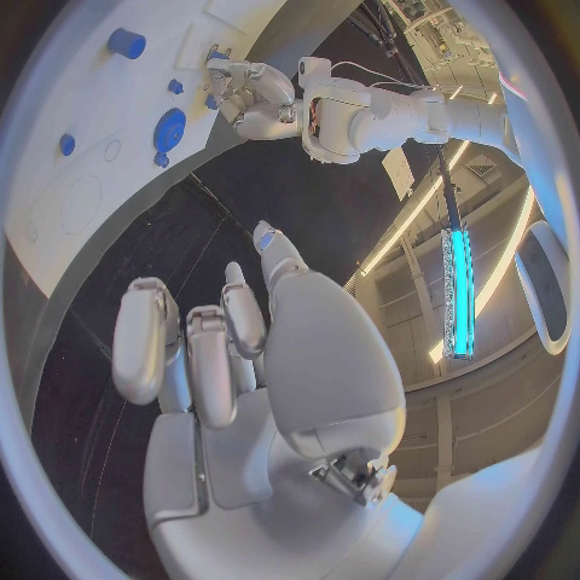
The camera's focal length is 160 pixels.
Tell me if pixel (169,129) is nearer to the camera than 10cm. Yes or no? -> no
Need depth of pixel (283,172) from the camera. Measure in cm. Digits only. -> 89.2
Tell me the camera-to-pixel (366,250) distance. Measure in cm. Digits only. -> 116.3
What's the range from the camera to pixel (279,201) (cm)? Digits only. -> 96.2
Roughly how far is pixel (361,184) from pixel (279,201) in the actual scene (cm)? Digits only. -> 58.0
